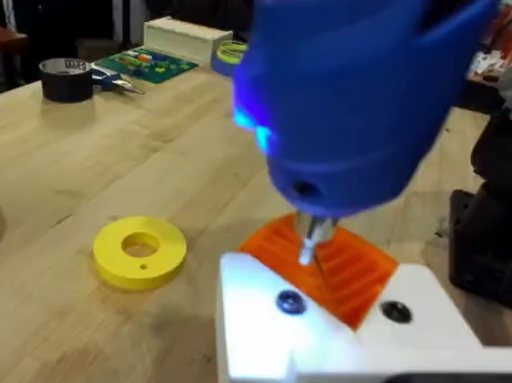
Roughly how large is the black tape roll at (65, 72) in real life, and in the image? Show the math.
Actual size ≈ 8.0 cm
Edge pixels: (41, 80), (91, 80)
Size in the image = 91 − 41 = 50 px
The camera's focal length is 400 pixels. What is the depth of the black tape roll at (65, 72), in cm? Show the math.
Distance = focal length × actual size ÷ size in the image = 400 × 8.0 ÷ 50 = 64.0 cm
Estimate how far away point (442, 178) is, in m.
0.59
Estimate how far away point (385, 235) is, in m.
0.47
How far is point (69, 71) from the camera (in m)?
0.69
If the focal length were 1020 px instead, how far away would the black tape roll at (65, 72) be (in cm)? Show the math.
Distance = focal length × actual size ÷ size in the image = 1020 × 8.0 ÷ 50 = 163.2 cm
